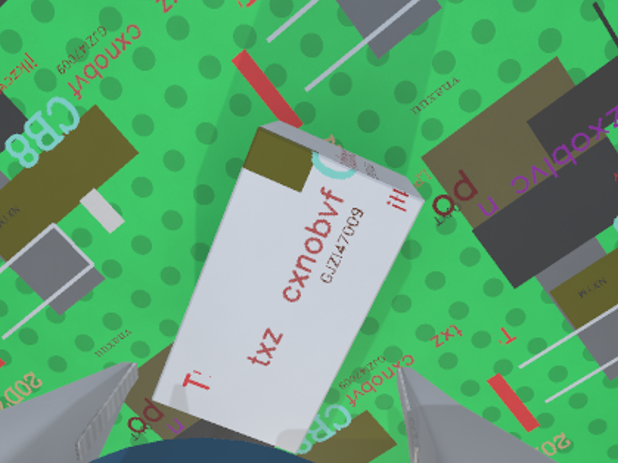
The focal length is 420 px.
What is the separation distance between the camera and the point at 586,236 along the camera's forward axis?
0.178 meters

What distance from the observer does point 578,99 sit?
161 millimetres

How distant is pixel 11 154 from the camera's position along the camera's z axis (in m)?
0.190

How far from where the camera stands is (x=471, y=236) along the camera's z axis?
7.19 inches

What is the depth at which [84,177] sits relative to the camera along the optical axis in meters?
0.190

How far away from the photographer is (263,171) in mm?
136

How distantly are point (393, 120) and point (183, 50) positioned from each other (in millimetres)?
90

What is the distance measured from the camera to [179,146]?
182 millimetres

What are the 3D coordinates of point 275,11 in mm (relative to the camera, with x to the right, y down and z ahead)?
(-13, -88, 162)

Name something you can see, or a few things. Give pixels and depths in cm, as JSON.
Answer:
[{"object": "box", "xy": [286, 285], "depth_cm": 14.7}]

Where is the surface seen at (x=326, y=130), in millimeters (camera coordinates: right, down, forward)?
(8, -43, 174)

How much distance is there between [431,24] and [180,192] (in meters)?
0.127

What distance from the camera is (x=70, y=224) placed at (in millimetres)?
198
